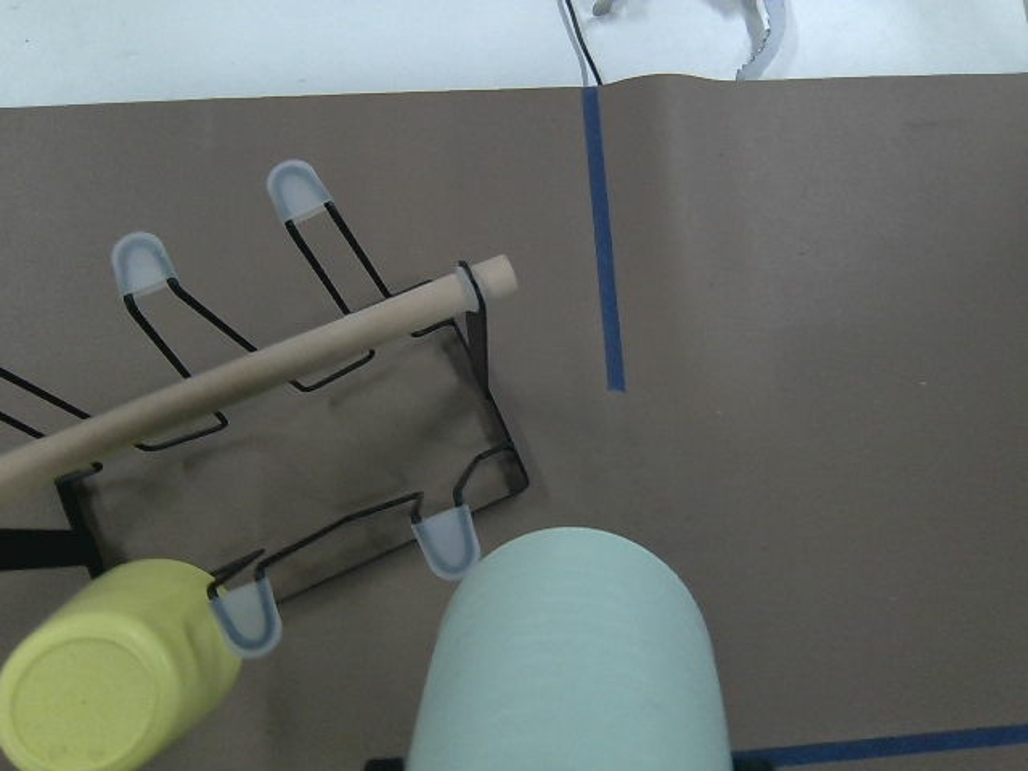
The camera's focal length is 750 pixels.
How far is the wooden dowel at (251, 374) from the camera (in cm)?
23.1
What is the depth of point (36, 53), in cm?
55.4
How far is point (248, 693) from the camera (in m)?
0.391
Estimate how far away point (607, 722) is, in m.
0.120
